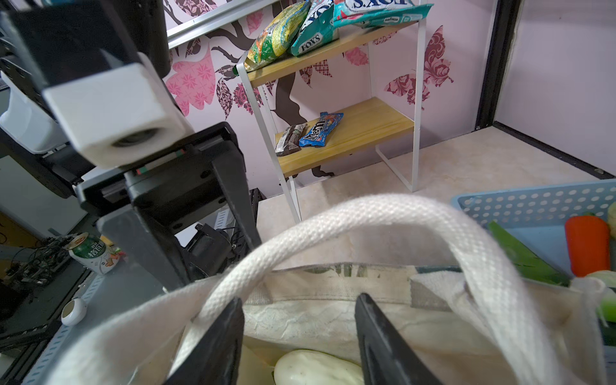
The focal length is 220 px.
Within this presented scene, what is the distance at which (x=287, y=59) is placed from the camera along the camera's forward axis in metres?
0.380

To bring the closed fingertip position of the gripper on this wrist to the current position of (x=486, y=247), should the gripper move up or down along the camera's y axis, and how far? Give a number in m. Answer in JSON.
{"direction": "up", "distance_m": 0.027}

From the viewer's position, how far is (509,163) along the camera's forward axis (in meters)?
0.485

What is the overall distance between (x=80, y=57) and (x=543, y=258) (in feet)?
1.763

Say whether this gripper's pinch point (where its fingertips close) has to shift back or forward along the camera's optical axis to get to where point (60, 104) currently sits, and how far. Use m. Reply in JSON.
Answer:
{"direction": "back", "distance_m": 0.031}

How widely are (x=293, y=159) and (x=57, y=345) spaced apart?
2.198 feet

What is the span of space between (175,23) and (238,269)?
0.586 m

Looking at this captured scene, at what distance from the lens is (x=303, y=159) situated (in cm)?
45.6

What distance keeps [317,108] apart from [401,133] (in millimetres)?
254

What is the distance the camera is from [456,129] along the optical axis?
660 millimetres

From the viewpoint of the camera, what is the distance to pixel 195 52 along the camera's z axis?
509mm

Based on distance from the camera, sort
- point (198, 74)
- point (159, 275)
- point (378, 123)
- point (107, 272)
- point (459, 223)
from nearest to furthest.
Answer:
point (459, 223)
point (159, 275)
point (378, 123)
point (198, 74)
point (107, 272)

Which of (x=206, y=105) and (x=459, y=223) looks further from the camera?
(x=206, y=105)

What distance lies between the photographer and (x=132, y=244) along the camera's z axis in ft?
0.406

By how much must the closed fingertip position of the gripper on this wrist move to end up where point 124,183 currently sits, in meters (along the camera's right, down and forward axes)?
(-0.109, -0.050, 0.042)

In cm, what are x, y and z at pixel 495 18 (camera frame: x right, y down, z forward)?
(46.7, -36.4, 51.1)

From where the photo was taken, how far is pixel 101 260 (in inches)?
23.87

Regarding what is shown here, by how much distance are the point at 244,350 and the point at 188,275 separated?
0.430 ft

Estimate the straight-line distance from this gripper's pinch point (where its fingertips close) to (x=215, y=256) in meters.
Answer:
0.325

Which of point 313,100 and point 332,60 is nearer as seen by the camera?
point 332,60

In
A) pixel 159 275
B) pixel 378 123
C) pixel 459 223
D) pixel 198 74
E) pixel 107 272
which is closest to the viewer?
pixel 459 223

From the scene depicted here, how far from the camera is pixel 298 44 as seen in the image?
0.335 meters

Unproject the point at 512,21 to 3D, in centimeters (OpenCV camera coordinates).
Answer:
(49.4, -34.8, 49.7)

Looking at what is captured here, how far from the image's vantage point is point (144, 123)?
0.240 ft

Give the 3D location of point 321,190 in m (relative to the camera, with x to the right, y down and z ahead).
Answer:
(0.064, 0.020, 0.620)

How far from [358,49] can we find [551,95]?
0.437 meters

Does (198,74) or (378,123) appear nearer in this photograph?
(378,123)
